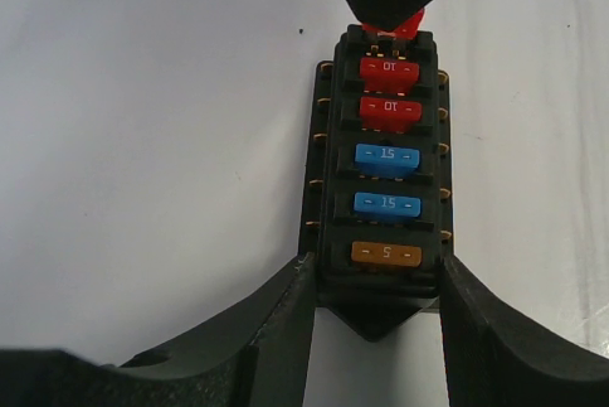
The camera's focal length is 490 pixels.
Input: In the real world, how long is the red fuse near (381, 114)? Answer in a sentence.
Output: Taking its longest dimension, the red fuse near (381, 114) measures about 1.8 cm.
